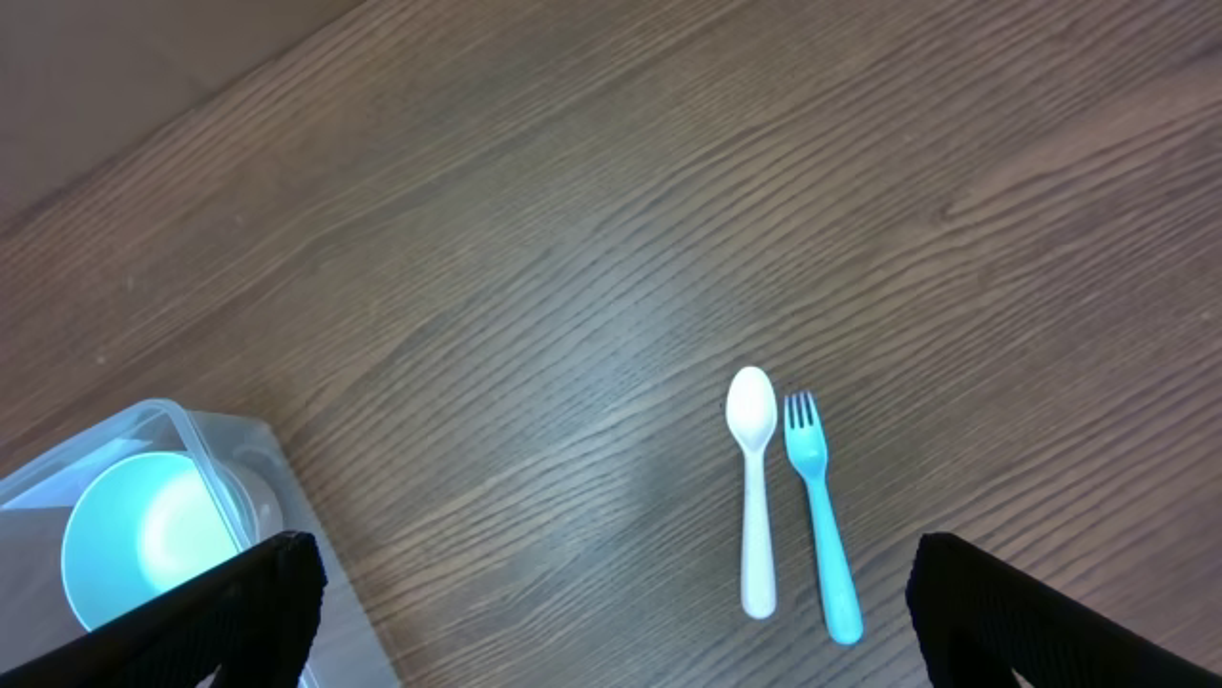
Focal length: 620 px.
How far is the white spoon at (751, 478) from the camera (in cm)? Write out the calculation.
Real span ≈ 15.8 cm
Endpoints: (751, 367), (751, 616)
Apparent span = 616 - 367 = 249 px
Distance from the camera = focal length · real span / apparent span = 620 · 15.8 / 249 = 39.3 cm
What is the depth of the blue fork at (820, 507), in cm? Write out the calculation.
Real span ≈ 15.8 cm
Endpoints: (794, 393), (851, 643)
Apparent span = √((851 - 794)² + (643 - 393)²) = 256 px
Distance from the camera = focal length · real span / apparent span = 620 · 15.8 / 256 = 38.3 cm
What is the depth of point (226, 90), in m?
0.49
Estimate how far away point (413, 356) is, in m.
0.45
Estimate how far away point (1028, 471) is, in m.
0.39
